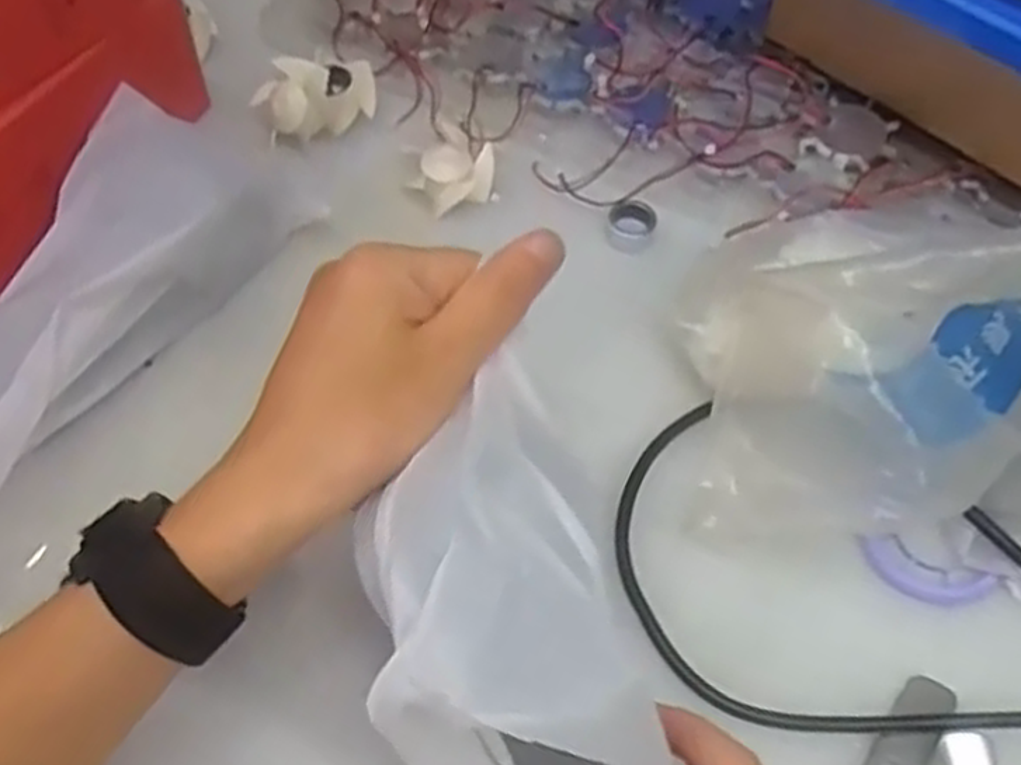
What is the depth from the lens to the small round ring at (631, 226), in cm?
48.2
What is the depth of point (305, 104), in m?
0.491
